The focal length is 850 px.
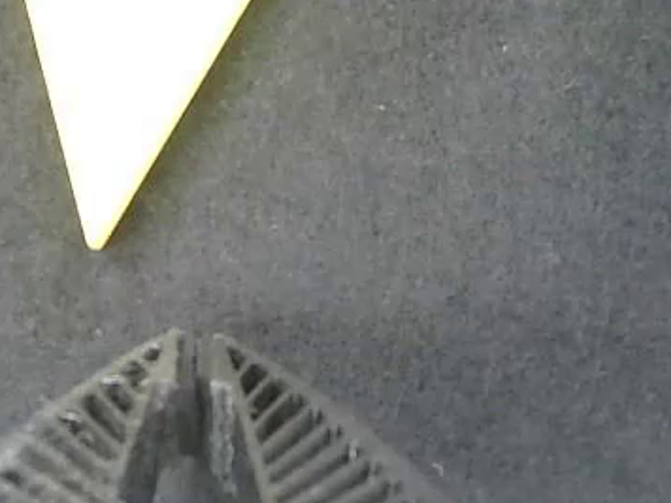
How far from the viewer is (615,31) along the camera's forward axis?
0.147 meters

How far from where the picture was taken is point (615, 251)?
14.5 centimetres

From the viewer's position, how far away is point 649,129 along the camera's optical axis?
0.147 m

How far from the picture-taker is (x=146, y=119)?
0.131m

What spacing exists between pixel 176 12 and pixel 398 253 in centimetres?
5.2

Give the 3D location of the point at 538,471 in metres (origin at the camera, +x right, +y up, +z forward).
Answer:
(0.032, -0.035, 0.141)

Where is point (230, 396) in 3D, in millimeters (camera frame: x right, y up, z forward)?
(-14, -19, 114)

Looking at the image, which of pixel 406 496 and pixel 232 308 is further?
pixel 232 308

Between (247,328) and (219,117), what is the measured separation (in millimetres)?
35

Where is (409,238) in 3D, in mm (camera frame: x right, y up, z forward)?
(12, 2, 141)

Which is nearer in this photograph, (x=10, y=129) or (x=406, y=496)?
(x=406, y=496)

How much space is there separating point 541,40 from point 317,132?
0.040 meters

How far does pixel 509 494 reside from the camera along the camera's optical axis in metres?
0.140

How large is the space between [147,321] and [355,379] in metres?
0.034

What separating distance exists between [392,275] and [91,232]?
0.049 meters

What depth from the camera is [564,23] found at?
146 millimetres

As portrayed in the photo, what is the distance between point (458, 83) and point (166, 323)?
62 mm

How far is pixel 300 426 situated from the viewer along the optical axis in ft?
0.356

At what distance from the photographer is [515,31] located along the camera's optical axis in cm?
14.5

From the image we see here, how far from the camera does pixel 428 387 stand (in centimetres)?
13.9

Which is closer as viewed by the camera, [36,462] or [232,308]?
[36,462]
